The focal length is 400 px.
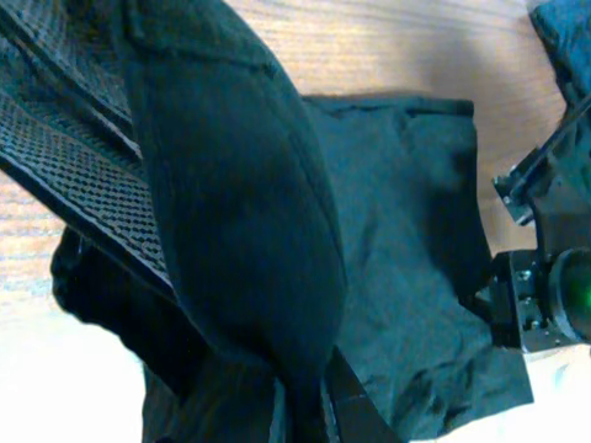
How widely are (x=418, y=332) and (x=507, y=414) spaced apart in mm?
153

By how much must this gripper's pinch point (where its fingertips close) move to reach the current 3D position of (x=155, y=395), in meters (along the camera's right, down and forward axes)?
(-0.092, 0.080, 0.166)

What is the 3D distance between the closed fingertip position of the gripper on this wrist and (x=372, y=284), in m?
0.24

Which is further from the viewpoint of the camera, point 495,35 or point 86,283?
point 495,35

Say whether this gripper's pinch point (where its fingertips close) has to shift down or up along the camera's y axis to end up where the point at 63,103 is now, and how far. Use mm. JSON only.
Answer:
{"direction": "up", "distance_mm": 104}

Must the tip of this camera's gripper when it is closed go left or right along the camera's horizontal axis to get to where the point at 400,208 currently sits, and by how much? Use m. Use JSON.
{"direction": "right", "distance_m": 0.094}

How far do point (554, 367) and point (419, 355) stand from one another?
0.20 metres

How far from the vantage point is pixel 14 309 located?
0.24 meters

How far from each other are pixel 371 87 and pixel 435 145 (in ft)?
0.28

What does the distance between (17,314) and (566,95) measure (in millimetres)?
590

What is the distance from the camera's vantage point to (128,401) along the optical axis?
10.29 inches

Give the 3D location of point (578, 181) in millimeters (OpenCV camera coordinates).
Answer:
(325, -46, 451)

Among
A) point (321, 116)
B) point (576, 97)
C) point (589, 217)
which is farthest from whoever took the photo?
point (576, 97)

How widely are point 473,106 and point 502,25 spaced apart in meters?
0.12

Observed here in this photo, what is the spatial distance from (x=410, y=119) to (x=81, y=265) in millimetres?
296

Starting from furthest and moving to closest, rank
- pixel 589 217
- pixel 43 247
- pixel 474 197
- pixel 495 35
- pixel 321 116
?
1. pixel 495 35
2. pixel 474 197
3. pixel 321 116
4. pixel 589 217
5. pixel 43 247

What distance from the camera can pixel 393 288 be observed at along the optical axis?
0.34 metres

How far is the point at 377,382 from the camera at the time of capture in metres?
0.31

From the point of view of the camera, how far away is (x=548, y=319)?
248 mm

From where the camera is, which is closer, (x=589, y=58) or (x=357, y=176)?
(x=357, y=176)

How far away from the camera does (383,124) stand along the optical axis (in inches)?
14.10

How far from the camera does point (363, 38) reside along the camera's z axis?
1.191 feet

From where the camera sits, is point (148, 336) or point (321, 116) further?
point (321, 116)

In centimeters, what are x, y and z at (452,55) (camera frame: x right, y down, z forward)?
(16.1, -17.0, 40.7)

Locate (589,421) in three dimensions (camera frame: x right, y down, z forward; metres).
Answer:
(0.334, 0.228, 0.444)

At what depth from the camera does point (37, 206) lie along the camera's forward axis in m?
0.25

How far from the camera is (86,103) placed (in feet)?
0.77
